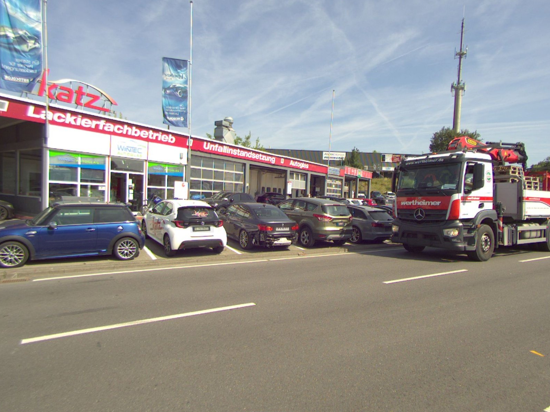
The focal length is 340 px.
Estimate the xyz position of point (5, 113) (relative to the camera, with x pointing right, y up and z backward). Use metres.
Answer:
(-10.16, 3.37, -12.53)

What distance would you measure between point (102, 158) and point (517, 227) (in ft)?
55.8

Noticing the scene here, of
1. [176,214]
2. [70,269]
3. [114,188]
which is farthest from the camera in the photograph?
[114,188]

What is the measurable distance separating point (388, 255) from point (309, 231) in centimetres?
296

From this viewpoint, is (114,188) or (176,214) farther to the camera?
(114,188)

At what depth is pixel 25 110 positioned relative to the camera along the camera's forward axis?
13.1 metres

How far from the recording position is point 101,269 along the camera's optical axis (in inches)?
299

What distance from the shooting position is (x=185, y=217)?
9.54 m

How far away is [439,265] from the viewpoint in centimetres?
882

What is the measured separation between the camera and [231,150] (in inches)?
917

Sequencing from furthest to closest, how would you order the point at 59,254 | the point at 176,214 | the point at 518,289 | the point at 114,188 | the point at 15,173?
the point at 114,188, the point at 15,173, the point at 176,214, the point at 59,254, the point at 518,289

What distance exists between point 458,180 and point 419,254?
121 inches

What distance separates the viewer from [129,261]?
26.7ft

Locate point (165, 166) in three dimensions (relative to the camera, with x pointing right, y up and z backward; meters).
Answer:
(-6.17, 2.11, -18.91)

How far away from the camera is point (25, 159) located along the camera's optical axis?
18776 mm

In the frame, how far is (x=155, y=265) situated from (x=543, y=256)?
11395 millimetres

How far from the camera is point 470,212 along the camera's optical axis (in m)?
10.1

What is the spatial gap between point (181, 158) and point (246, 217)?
10.1 meters

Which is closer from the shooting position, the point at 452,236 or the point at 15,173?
the point at 452,236

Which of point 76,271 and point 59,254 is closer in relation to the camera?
point 76,271

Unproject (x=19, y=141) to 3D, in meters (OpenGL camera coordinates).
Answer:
(-11.30, 2.73, -14.67)

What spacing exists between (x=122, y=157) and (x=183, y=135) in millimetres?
4203

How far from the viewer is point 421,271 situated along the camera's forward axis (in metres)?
8.12
